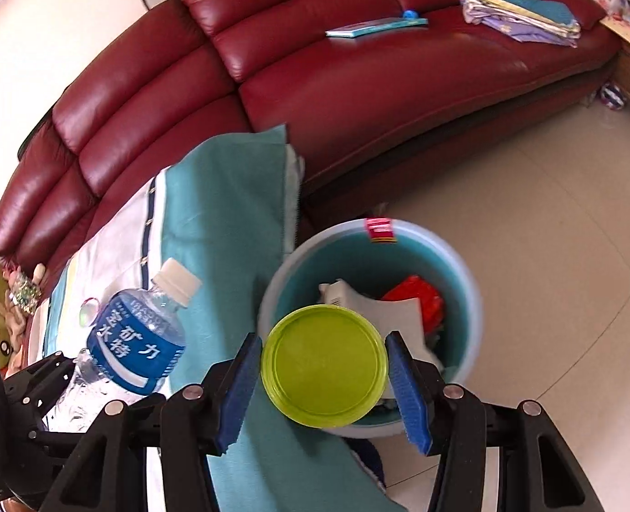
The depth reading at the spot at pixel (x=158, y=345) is 0.143 m.
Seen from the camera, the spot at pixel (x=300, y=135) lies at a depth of 0.494 m.
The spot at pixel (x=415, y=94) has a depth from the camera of 0.480 m.
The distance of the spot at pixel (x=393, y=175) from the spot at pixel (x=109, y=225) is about 0.671 m.
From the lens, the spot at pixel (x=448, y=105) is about 0.493 m away.
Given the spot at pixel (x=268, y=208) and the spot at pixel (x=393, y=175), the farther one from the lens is the spot at pixel (x=393, y=175).
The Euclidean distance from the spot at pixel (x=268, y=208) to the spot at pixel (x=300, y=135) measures 0.153 m.
